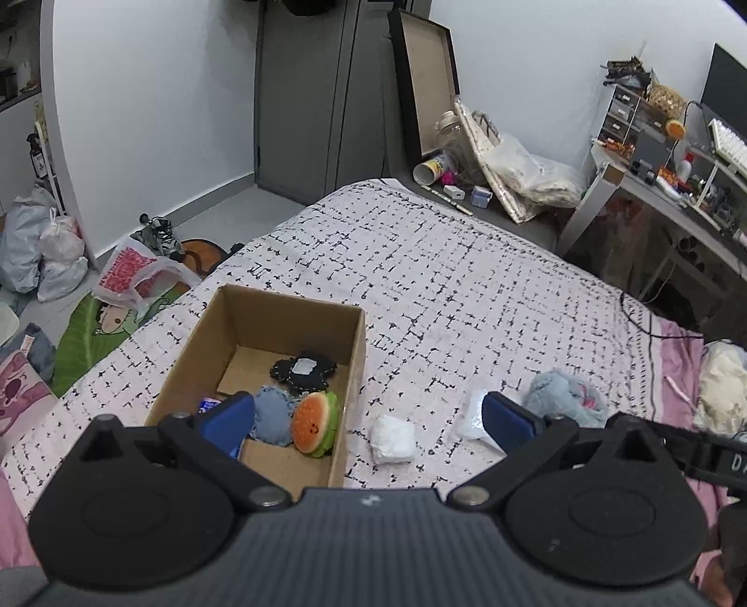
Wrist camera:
Question: Give an estimate of the distance between the leaning board at (430, 84) and the burger-shaped plush at (315, 423). Use m. Tell me briefly.
Answer: Just about 0.90 m.

Question: Can you tell whether the small white packet is broader than 0.028 m? Return a boolean.
Answer: true

Question: Which one is deeper in the image, the leaning board or the burger-shaped plush at (315, 423)? Tell me briefly.
Answer: That would be the leaning board.

Question: Please tell me the depth of the grey-blue fluffy plush at (565, 397) as seen from the camera. Use m. Tell me briefly.
Answer: Somewhere near 0.30 m.

Question: Determine the distance from the open cardboard box at (357, 355) to the grey-blue fluffy plush at (565, 397). Use m. Tell me briefly.
Answer: Estimated: 0.21 m.

